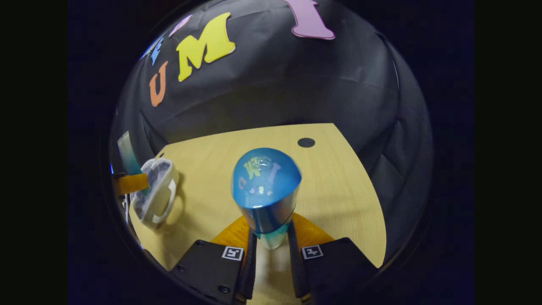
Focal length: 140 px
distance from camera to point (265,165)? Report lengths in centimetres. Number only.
7.0
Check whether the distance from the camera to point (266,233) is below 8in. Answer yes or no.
Yes
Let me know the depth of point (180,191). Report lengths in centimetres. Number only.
36.4
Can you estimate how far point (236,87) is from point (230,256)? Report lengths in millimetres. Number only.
625
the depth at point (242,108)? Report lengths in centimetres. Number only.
56.6
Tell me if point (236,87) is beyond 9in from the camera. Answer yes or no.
Yes
